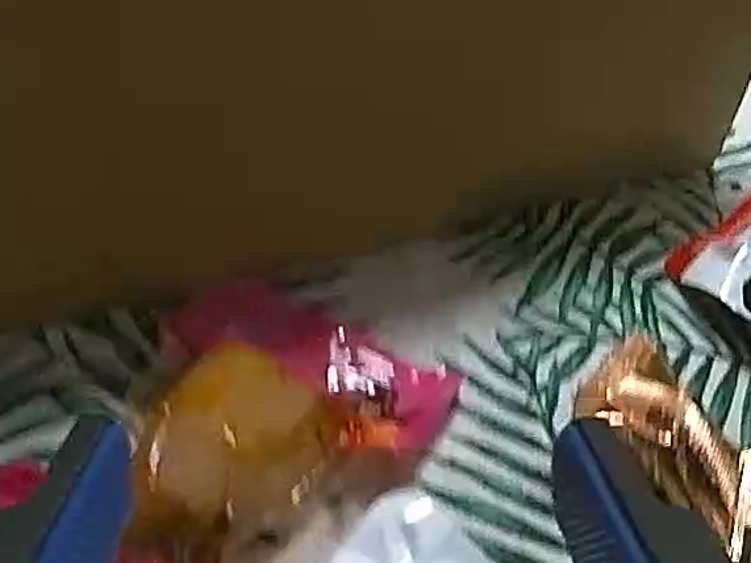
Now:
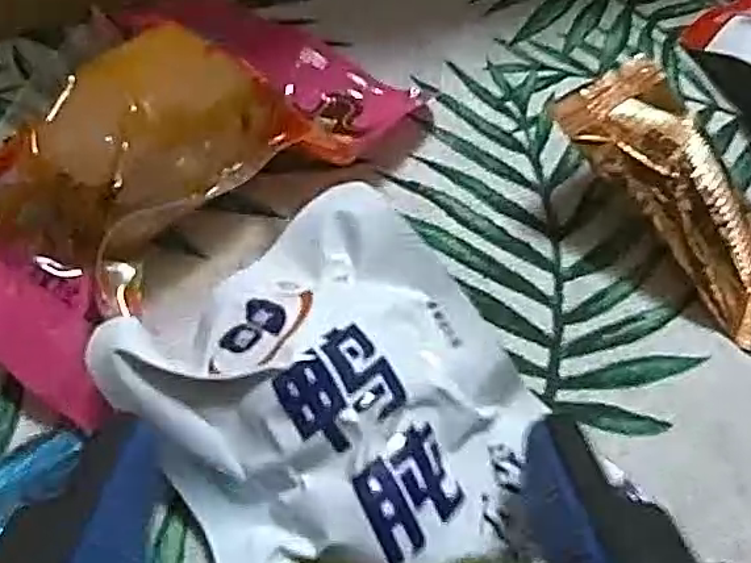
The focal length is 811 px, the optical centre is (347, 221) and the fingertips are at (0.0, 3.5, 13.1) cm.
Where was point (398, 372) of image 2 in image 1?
out of view
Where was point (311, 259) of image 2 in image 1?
[380, 554]
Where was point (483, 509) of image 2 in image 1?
out of view
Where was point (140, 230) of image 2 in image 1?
[242, 539]
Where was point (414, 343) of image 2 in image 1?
out of view
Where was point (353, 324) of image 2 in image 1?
out of view
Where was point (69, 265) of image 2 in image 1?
out of view
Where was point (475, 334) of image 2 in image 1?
out of view
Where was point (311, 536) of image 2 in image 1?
out of view
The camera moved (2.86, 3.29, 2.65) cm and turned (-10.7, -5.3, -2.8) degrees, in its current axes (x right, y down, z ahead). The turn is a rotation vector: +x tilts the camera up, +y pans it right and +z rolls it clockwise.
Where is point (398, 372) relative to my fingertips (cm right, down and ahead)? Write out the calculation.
Match in image 1: out of view, so can't triangulate
Depth by eye ≈ 12.5 cm
Right of the camera = (x - centre x) × depth / focal length = (398 - 347) × 12.5 / 811 = 0.8 cm
Down from the camera = (y - centre y) × depth / focal length = (372 - 221) × 12.5 / 811 = 2.3 cm
Offset = (right, down, depth) - fingertips = (0.8, 2.3, 12.5) - (0.0, 3.5, 13.1) = (0.8, -1.2, -0.6) cm
Would the fingertips close on that exact spot? maybe
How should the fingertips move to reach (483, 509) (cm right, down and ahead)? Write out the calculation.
Match in image 1: out of view, so can't triangulate
Depth by eye ≈ 12.1 cm
Right of the camera ≈ 2.2 cm
Down from the camera ≈ 4.5 cm
Offset = (right, down, depth) - fingertips = (2.2, 4.5, 12.1) - (0.0, 3.5, 13.1) = (2.2, 1.0, -1.0) cm
Would the fingertips close on that exact spot? maybe
